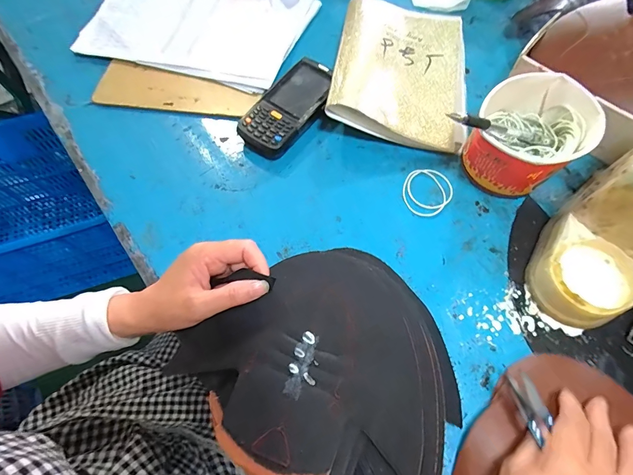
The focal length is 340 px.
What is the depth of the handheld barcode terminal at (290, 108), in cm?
43.8
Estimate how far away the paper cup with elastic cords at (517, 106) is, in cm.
38.1
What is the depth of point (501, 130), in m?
0.340
